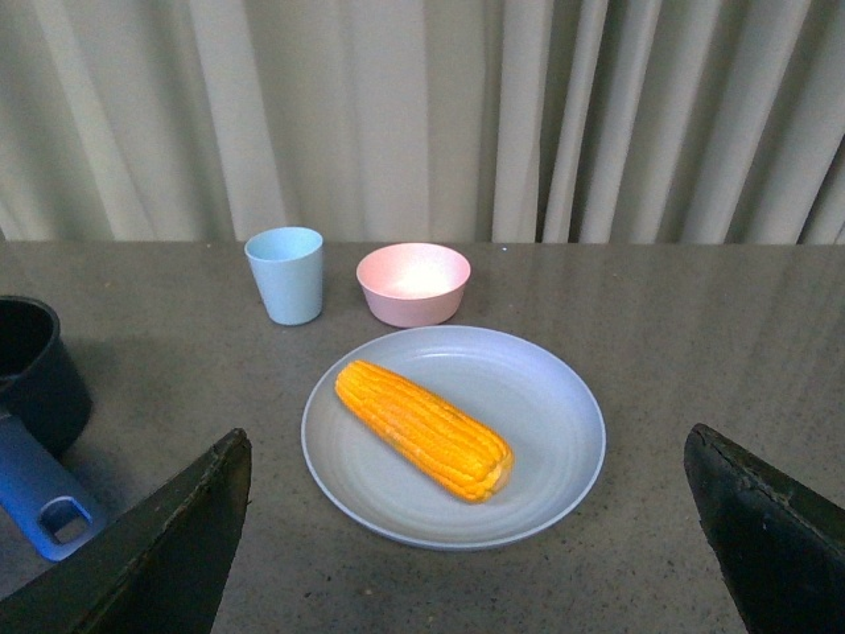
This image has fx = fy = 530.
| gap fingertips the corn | 26.0 cm. |
